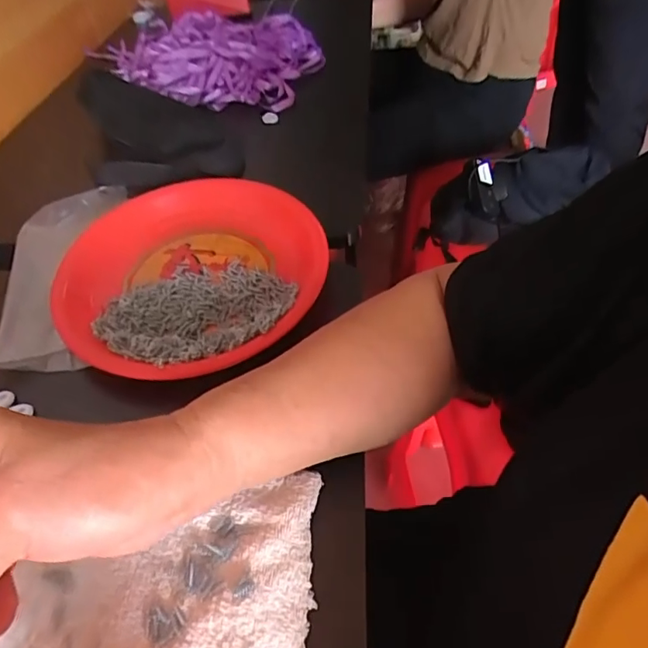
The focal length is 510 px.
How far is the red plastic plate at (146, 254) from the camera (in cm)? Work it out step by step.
Edge pixels: (54, 277), (326, 277)
Actual size ≈ 24.0 cm
Apparent size = 326 - 54 = 272 px
Distance from the camera = focal length · actual size / apparent size = 510 · 24.0 / 272 = 45.0 cm
